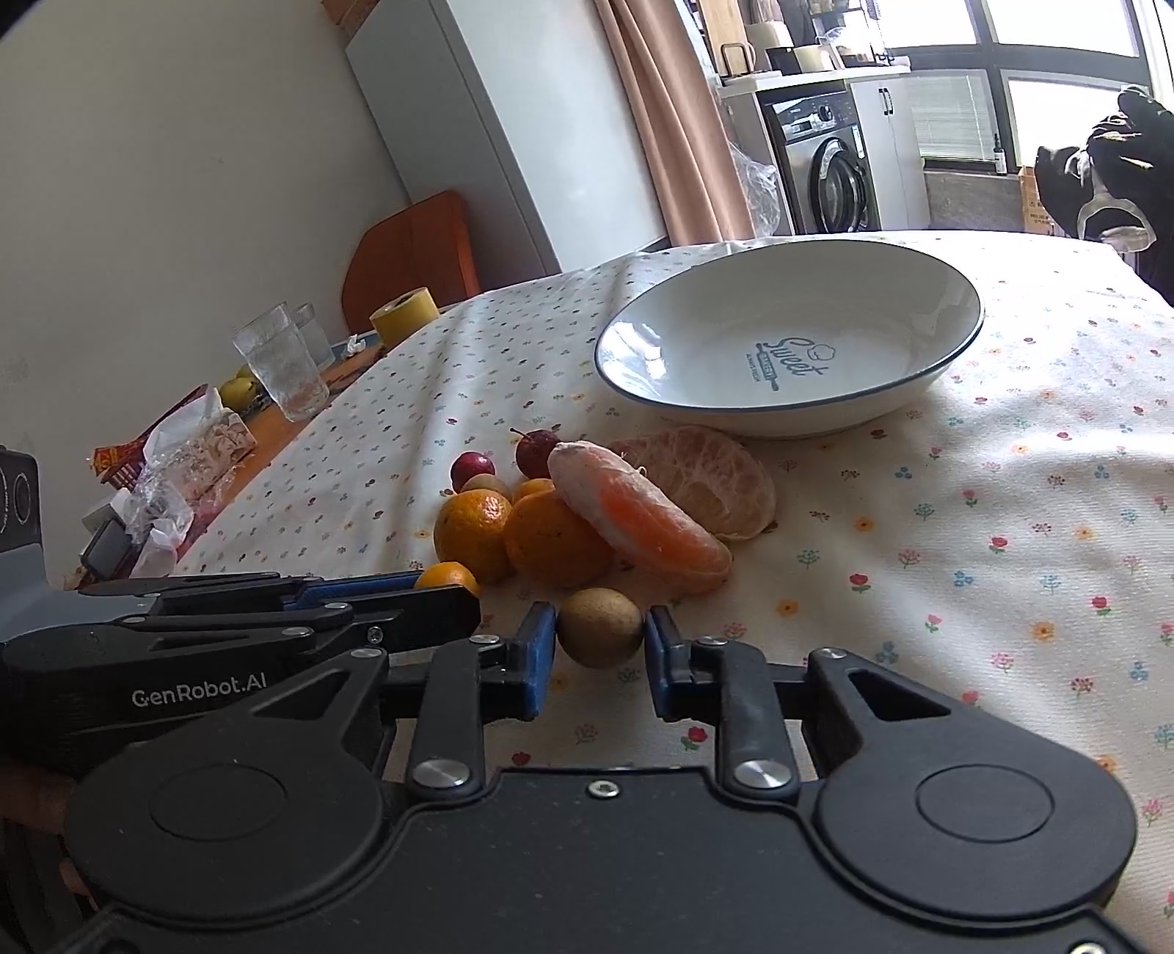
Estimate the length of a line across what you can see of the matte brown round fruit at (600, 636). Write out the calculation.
True size ≈ 2.1 cm
Opposite edges: (600, 588), (600, 669)
Size in pixels = 669 - 588 = 81 px
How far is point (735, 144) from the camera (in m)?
1.326
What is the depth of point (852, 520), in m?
0.188
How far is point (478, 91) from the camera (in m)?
0.842
